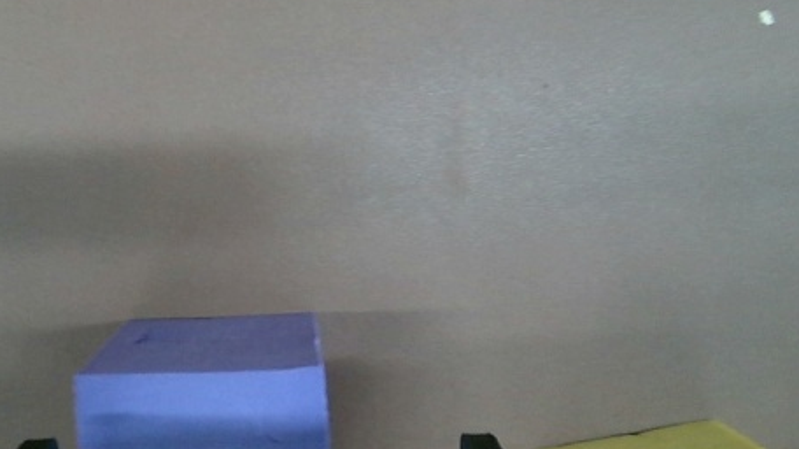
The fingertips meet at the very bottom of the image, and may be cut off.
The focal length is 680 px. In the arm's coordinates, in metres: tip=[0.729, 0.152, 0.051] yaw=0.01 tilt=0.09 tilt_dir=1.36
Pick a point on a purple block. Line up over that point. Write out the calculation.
Purple block: pixel (202, 413)
Going straight down, the gripper lands at: (260, 448)
Error right in the image ≈ -0.013 m
Error up in the image ≈ 0.011 m
Image right, in the arm's axes = (cos(yaw), sin(yaw)) = (cos(0.01), sin(0.01)) = (1.000, 0.010)
Image up, in the arm's axes = (-sin(yaw), cos(yaw)) = (-0.010, 1.000)
Move = error right × image right + error up × image up = -0.013 × (1.000, 0.010) + 0.011 × (-0.010, 1.000) = (-0.013, 0.011) m
New position = tip + move = (0.729, 0.152) + (-0.013, 0.011) = (0.716, 0.163) m
Length of the move = √((-0.013)² + 0.011²) = 0.017 m
Lined up before moving (within 0.02 m)? 0.017 < 0.02, so yes
